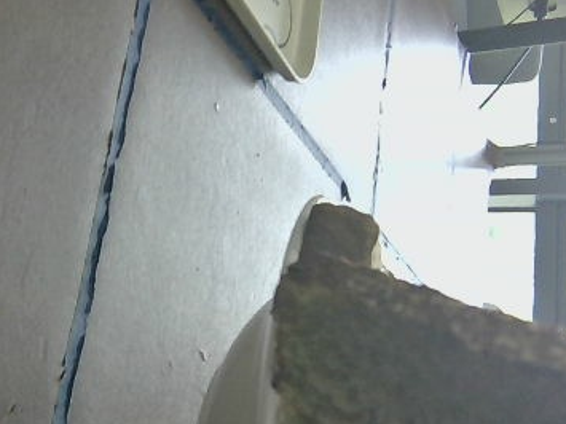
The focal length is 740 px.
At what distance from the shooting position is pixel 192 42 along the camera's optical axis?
35.7 cm

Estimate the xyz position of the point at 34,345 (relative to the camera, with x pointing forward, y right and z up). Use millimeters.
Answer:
(248, -86, -46)

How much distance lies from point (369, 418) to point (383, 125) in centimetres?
61.6

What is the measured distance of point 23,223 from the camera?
0.244 meters

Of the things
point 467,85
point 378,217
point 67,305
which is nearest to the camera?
point 67,305

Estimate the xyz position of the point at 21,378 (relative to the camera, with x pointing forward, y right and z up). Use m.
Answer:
(0.242, -0.088, -0.056)

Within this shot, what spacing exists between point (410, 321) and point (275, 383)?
0.024m

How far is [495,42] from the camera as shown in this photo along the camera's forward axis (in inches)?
51.25

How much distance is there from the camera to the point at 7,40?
237 mm

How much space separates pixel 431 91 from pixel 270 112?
0.521m

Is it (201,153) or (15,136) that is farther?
(201,153)

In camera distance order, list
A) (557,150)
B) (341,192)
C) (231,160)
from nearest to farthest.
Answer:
(231,160) < (341,192) < (557,150)

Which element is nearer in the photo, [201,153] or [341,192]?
[201,153]

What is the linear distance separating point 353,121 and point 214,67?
0.256m

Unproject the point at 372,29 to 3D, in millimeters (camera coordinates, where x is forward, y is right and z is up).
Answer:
(676, 78, 162)

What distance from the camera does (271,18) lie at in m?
0.449

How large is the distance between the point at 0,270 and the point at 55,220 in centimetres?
3.2

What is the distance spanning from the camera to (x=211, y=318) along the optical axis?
1.238 feet

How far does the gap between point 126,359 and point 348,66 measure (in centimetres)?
37.2

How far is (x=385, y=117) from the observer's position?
2.365 feet

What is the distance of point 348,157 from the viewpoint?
1.999 ft

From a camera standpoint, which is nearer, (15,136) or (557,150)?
(15,136)

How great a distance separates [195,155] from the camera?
0.361 m
